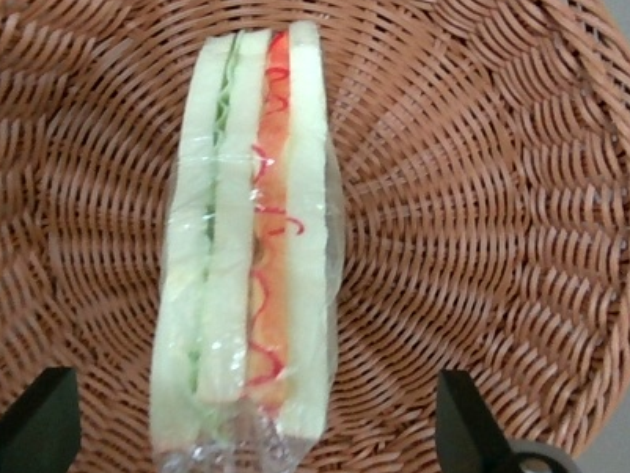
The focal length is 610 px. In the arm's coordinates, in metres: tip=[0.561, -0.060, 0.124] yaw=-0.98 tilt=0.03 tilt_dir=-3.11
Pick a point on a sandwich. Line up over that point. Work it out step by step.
Sandwich: pixel (249, 271)
Going straight down, the gripper lands at: (262, 379)
Error right in the picture ≈ -0.005 m
Error up in the picture ≈ 0.024 m
Picture right, in the arm's axes = (cos(yaw), sin(yaw)) = (cos(-0.98), sin(-0.98)) = (0.557, -0.830)
Picture up, in the arm's axes = (-sin(yaw), cos(yaw)) = (0.830, 0.557)
Move = error right × picture right + error up × picture up = -0.005 × (0.557, -0.830) + 0.024 × (0.830, 0.557) = (0.017, 0.018) m
Goal = tip + move = (0.561, -0.060) + (0.017, 0.018) = (0.578, -0.042) m
Length of the move = √(0.017² + 0.018²) = 0.025 m
Lined up before moving (within 0.02 m)? 0.025 ≥ 0.02, so no
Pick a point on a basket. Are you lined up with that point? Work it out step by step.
Basket: pixel (508, 82)
Going straight down, the gripper lands at: (262, 379)
Error right in the picture ≈ 0.093 m
Error up in the picture ≈ 0.075 m
Picture right, in the arm's axes = (cos(yaw), sin(yaw)) = (cos(-0.98), sin(-0.98)) = (0.557, -0.830)
Picture up, in the arm's axes = (-sin(yaw), cos(yaw)) = (0.830, 0.557)
Move = error right × picture right + error up × picture up = 0.093 × (0.557, -0.830) + 0.075 × (0.830, 0.557) = (0.114, -0.035) m
Goal = tip + move = (0.561, -0.060) + (0.114, -0.035) = (0.675, -0.095) m
Length of the move = √(0.114² + (-0.035)²) = 0.119 m
Lined up (within 0.02 m)? 0.119 ≥ 0.02, so no
